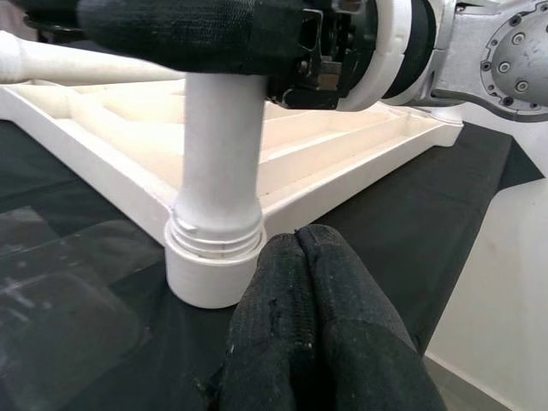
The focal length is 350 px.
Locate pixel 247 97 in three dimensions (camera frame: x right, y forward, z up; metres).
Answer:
(-0.011, 0.128, 0.040)

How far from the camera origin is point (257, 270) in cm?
7.6

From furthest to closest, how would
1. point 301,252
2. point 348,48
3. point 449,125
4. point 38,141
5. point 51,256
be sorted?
point 449,125
point 38,141
point 51,256
point 348,48
point 301,252

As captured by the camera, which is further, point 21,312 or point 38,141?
point 38,141

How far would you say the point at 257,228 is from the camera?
16.9cm

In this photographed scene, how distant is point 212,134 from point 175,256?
0.062 m

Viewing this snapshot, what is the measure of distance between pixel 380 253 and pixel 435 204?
0.399ft

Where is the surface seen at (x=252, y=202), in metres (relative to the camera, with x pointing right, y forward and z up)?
(-0.012, 0.164, 0.002)

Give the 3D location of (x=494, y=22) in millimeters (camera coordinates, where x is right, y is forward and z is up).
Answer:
(102, 162, 86)

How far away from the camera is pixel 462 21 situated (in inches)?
6.42

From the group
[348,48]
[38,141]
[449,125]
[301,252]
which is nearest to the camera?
[301,252]

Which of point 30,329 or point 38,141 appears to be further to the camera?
point 38,141

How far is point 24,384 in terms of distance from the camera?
0.423 feet

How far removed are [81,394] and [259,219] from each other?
9.9 cm

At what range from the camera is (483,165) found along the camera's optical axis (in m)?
0.472

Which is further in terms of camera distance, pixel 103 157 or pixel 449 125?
pixel 449 125

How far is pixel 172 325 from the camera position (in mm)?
163

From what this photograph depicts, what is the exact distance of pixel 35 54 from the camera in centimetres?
32.8

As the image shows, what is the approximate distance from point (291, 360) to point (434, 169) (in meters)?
0.424

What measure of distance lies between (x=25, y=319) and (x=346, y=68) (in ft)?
0.567

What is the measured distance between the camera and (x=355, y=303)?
6.4 cm

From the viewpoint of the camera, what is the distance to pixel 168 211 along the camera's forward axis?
7.82 inches

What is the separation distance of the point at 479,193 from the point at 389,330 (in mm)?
384
